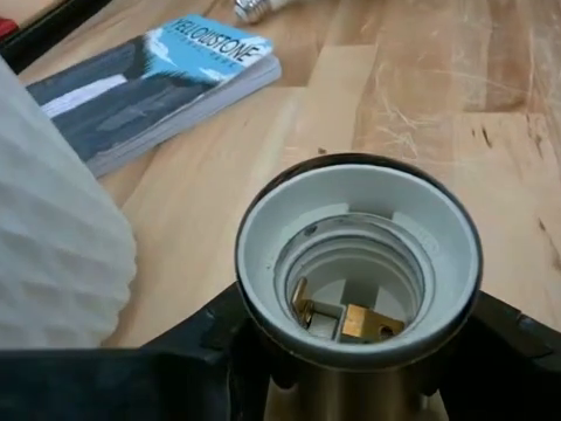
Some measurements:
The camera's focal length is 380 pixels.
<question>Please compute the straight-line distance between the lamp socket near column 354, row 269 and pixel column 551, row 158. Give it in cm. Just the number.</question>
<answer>13</answer>
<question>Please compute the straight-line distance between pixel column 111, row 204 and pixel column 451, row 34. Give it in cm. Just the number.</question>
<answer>23</answer>
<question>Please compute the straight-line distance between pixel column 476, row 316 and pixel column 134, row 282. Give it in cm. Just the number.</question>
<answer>14</answer>
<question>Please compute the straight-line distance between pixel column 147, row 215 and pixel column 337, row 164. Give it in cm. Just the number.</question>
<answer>14</answer>
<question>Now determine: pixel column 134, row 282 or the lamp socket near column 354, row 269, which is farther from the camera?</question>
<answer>pixel column 134, row 282</answer>
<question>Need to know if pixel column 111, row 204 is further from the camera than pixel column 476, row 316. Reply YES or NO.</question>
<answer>YES</answer>
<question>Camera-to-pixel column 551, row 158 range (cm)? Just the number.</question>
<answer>16</answer>
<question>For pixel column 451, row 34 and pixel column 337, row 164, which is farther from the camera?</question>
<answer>pixel column 451, row 34</answer>
